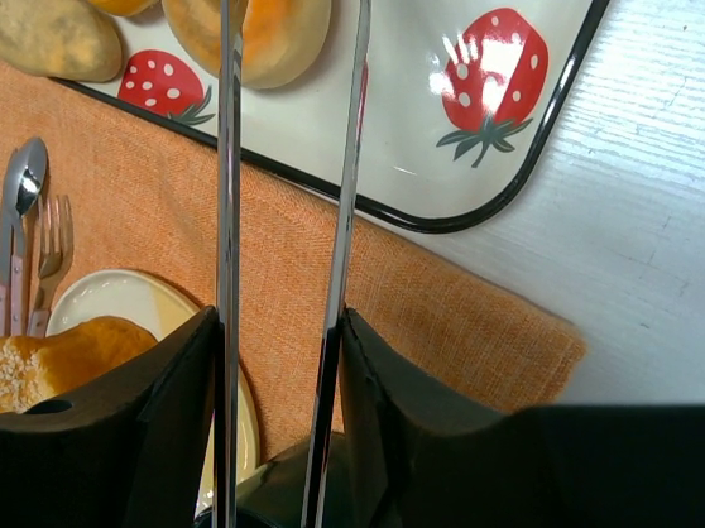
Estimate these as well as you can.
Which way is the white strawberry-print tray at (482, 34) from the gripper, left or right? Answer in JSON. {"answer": "right"}
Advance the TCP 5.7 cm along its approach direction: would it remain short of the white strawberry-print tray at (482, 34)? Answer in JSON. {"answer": true}
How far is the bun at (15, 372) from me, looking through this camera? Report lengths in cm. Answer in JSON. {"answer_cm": 28.3}
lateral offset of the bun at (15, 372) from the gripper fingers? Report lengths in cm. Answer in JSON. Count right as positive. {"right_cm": -15.9}
